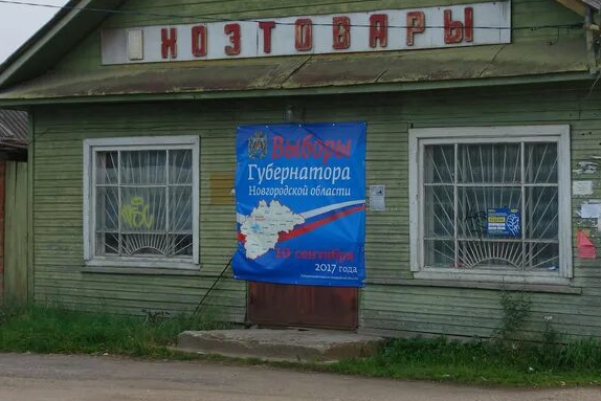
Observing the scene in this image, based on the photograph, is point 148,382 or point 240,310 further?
point 240,310

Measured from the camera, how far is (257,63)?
1339 centimetres

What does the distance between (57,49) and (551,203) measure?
6859mm

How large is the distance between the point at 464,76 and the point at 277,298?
352 centimetres

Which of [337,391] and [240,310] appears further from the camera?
[240,310]

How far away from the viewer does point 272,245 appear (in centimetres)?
1312

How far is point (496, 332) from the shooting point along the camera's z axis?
11.5 m

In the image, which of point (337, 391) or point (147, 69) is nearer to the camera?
point (337, 391)

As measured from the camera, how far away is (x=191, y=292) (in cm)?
1375

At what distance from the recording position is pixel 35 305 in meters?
14.7

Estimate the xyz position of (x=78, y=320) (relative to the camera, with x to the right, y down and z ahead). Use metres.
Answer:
(-2.66, 1.44, 13.88)

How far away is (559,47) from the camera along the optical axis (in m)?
11.2

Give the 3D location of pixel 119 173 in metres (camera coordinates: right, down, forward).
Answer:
(-2.25, -0.34, 14.42)

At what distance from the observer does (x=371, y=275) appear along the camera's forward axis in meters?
12.5

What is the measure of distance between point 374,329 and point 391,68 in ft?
9.26

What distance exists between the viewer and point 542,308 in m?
11.3

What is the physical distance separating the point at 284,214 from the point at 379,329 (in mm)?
1725

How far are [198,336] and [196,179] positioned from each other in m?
2.07

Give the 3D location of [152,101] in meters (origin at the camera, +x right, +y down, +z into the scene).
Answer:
(-1.75, -1.18, 13.64)

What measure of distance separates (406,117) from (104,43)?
4503mm

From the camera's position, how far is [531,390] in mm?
10167
